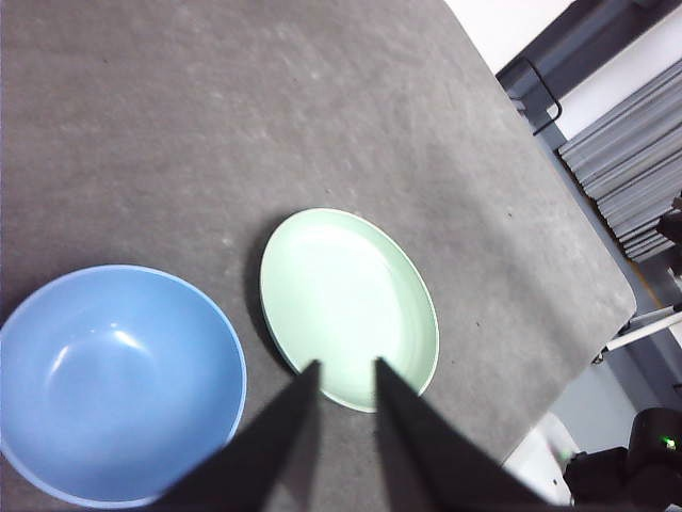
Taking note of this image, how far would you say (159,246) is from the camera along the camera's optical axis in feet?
1.241

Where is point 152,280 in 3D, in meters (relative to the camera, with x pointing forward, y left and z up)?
(0.313, 0.127, -0.015)

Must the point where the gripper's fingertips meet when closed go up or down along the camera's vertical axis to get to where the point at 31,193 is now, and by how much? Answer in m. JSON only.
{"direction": "up", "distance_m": 0.074}

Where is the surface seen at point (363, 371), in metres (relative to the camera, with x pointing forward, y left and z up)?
(0.431, -0.013, -0.103)

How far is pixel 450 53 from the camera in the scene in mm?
931

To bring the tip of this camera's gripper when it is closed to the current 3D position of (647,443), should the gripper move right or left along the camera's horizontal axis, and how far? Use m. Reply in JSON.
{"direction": "right", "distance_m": 0.283}

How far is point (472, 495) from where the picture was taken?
68mm

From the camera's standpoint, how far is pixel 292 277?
43.4cm

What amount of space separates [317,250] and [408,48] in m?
0.521

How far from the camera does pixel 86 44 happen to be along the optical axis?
0.428 metres

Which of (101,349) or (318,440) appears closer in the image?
(318,440)

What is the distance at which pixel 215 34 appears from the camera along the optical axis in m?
0.540

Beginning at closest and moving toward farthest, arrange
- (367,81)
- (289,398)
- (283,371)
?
(289,398) < (283,371) < (367,81)

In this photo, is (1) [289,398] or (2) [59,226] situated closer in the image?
(1) [289,398]

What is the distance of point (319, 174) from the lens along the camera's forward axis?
535 mm

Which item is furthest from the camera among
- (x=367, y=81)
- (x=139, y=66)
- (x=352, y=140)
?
(x=367, y=81)

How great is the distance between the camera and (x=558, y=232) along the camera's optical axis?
0.847 metres

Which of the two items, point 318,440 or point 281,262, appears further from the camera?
point 281,262

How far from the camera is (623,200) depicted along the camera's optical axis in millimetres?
3162

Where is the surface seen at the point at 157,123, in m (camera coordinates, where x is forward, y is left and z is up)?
(0.433, 0.171, 0.119)

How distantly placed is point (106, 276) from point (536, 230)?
26.67 inches

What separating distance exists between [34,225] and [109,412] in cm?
13.9

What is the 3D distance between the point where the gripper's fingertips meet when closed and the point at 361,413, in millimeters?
311

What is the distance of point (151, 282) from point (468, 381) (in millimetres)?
349

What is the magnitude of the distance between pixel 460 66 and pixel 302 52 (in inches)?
16.75

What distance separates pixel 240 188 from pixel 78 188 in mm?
138

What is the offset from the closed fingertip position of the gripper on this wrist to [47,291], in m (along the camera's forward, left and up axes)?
(0.146, 0.168, 0.010)
